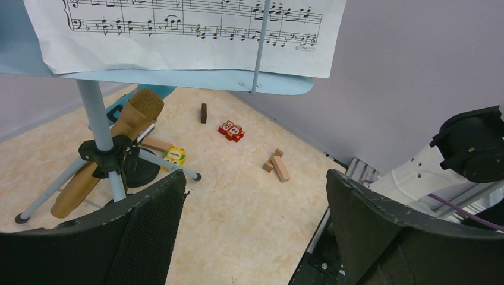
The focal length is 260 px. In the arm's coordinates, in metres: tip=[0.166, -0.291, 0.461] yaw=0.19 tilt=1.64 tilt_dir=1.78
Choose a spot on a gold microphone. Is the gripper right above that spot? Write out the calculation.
Gold microphone: pixel (127, 124)
Going straight down, the gripper lands: below the picture
Gap right in the picture ≈ -0.150 m
Gap up in the picture ≈ 0.181 m
Picture right, in the arm's axes = (cos(yaw), sin(yaw)) = (cos(0.19), sin(0.19)) = (0.982, 0.189)
Picture up, in the arm's axes = (-sin(yaw), cos(yaw)) = (-0.189, 0.982)
Move = gap right * picture right + gap up * picture up = -0.150 * (0.982, 0.189) + 0.181 * (-0.189, 0.982) = (-0.182, 0.149) m
Target = tip + move = (0.166, -0.291) + (-0.182, 0.149) = (-0.016, -0.142) m
Length of the move = sqrt((-0.182)^2 + 0.149^2) = 0.235 m
Lined up (within 0.02 m)? 0.235 >= 0.02, so no
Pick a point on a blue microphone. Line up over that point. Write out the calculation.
Blue microphone: pixel (157, 92)
Going straight down, the gripper lands: below the picture
Gap right in the picture ≈ -0.122 m
Gap up in the picture ≈ 0.236 m
Picture right, in the arm's axes = (cos(yaw), sin(yaw)) = (cos(0.19), sin(0.19)) = (0.982, 0.189)
Picture up, in the arm's axes = (-sin(yaw), cos(yaw)) = (-0.189, 0.982)
Move = gap right * picture right + gap up * picture up = -0.122 * (0.982, 0.189) + 0.236 * (-0.189, 0.982) = (-0.164, 0.209) m
Target = tip + move = (0.166, -0.291) + (-0.164, 0.209) = (0.002, -0.082) m
Length of the move = sqrt((-0.164)^2 + 0.209^2) = 0.266 m
Lined up before the move (within 0.02 m)? 0.266 >= 0.02, so no
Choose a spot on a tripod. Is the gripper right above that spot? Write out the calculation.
Tripod: pixel (117, 185)
Going straight down, the gripper lands: below the picture
Gap right in the picture ≈ -0.139 m
Gap up in the picture ≈ 0.102 m
Picture right, in the arm's axes = (cos(yaw), sin(yaw)) = (cos(0.19), sin(0.19)) = (0.982, 0.189)
Picture up, in the arm's axes = (-sin(yaw), cos(yaw)) = (-0.189, 0.982)
Move = gap right * picture right + gap up * picture up = -0.139 * (0.982, 0.189) + 0.102 * (-0.189, 0.982) = (-0.156, 0.074) m
Target = tip + move = (0.166, -0.291) + (-0.156, 0.074) = (0.010, -0.217) m
Length of the move = sqrt((-0.156)^2 + 0.074^2) = 0.173 m
Lined up (within 0.02 m)? 0.173 >= 0.02, so no
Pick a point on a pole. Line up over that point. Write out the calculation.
Pole: pixel (95, 113)
Going straight down, the gripper lands: below the picture
Gap right in the picture ≈ -0.156 m
Gap up in the picture ≈ 0.124 m
Picture right, in the arm's axes = (cos(yaw), sin(yaw)) = (cos(0.19), sin(0.19)) = (0.982, 0.189)
Picture up, in the arm's axes = (-sin(yaw), cos(yaw)) = (-0.189, 0.982)
Move = gap right * picture right + gap up * picture up = -0.156 * (0.982, 0.189) + 0.124 * (-0.189, 0.982) = (-0.177, 0.092) m
Target = tip + move = (0.166, -0.291) + (-0.177, 0.092) = (-0.011, -0.199) m
Length of the move = sqrt((-0.177)^2 + 0.092^2) = 0.199 m
Lined up before the move (within 0.02 m)? 0.199 >= 0.02, so no
